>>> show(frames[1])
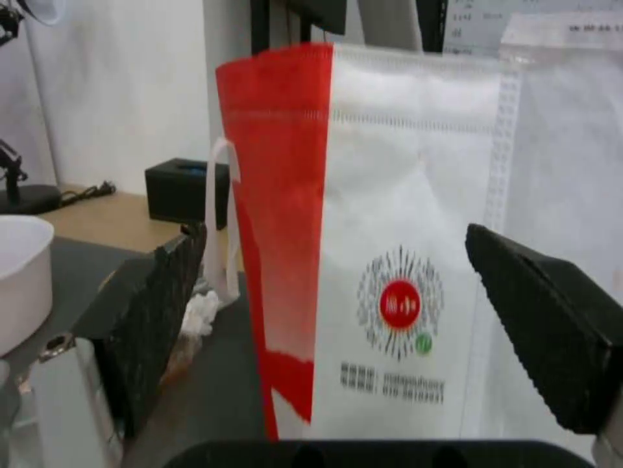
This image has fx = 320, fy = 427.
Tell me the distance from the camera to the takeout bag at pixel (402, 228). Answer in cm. roughly 16.5 centimetres
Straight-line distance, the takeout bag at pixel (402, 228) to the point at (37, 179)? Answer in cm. roughly 122.6 centimetres
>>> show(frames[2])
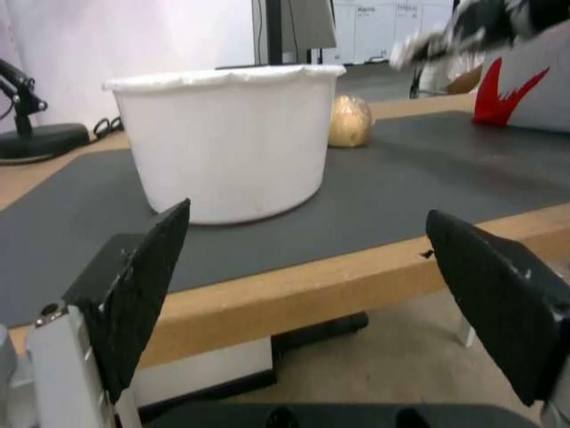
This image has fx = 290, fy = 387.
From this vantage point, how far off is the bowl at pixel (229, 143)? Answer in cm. roughly 21.3 centimetres
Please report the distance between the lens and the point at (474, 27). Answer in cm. roughly 30.4 centimetres
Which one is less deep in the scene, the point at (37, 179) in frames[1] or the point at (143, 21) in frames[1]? the point at (143, 21) in frames[1]
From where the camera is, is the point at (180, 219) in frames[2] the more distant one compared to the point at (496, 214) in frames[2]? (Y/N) N
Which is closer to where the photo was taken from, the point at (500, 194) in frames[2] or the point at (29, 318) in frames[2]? the point at (29, 318) in frames[2]
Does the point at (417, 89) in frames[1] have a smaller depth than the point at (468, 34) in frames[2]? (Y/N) Y
